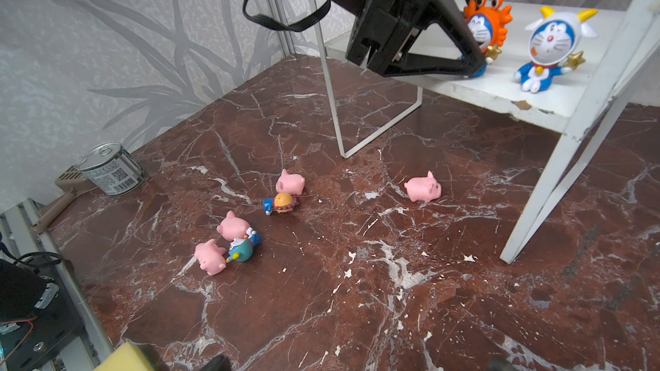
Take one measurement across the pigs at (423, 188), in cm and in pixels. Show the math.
Real span ≈ 4.2 cm
Opposite edges: (408, 195), (438, 182)
Apparent span = sqrt((438 - 408)^2 + (195 - 182)^2) = 33 px
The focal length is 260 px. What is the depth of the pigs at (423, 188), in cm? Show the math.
Distance from the camera = focal length * real span / apparent span = 260 * 4.2 / 33 = 33.1 cm
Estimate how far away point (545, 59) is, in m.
0.174
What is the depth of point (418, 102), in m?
0.506
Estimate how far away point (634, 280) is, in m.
0.257
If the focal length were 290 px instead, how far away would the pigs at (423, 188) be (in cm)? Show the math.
Distance from the camera = focal length * real span / apparent span = 290 * 4.2 / 33 = 36.9 cm
